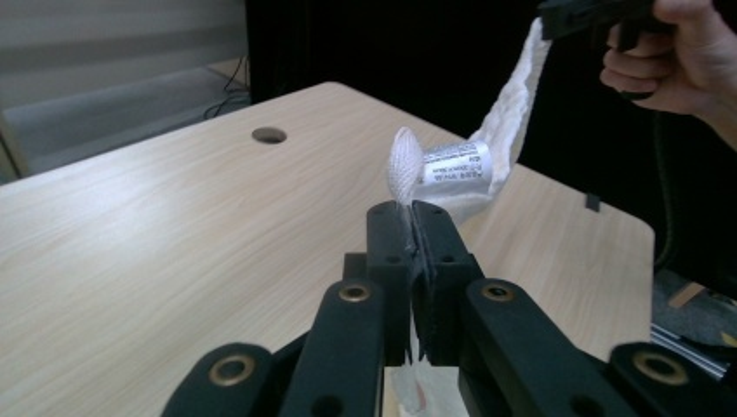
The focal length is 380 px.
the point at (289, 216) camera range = 16.5 inches.
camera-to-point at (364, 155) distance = 21.6 inches.
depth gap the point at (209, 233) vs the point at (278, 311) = 2.2 inches.
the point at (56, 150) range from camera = 52.5 inches.
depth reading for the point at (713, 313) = 54.8 inches.
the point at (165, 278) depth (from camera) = 12.9 inches.
